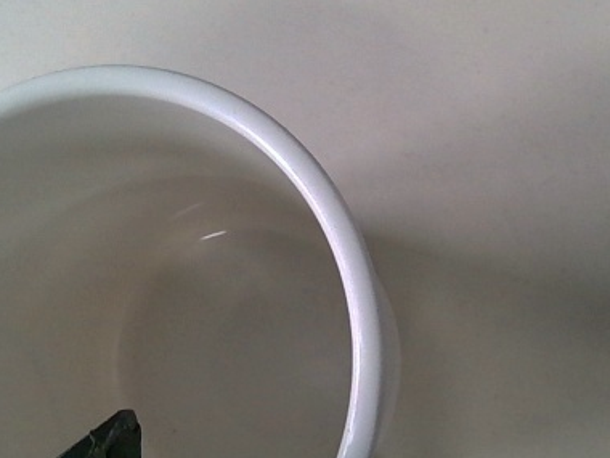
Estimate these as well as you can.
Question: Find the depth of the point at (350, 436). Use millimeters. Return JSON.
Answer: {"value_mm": 87}

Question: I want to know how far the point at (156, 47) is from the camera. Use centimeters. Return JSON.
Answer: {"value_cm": 21.3}

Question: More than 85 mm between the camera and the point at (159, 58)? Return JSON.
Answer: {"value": true}

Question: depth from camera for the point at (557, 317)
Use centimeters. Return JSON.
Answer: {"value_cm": 16.4}

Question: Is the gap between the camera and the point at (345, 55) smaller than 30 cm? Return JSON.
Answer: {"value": true}

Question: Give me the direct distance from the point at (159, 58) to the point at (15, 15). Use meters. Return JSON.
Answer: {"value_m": 0.057}

